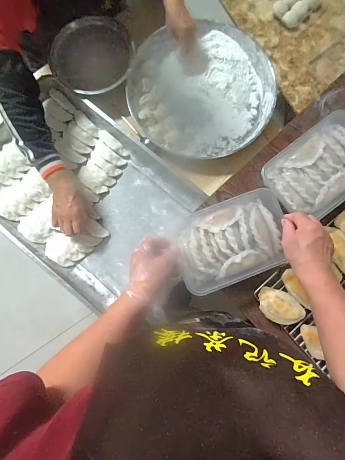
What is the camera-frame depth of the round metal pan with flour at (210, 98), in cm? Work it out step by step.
Edge pixels: (125, 92), (278, 92)
Physical size across the line of sight: about 42.1 cm
Size in the image = 278 - 125 = 153 px
Focal length: about 260 px
Distance from the camera = focal length * physical size / size in the image = 260 * 42.1 / 153 = 71.5 cm
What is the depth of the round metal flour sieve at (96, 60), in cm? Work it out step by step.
Edge pixels: (49, 55), (133, 55)
Physical size across the line of sight: about 22.2 cm
Size in the image = 133 - 49 = 84 px
Distance from the camera = focal length * physical size / size in the image = 260 * 22.2 / 84 = 68.7 cm
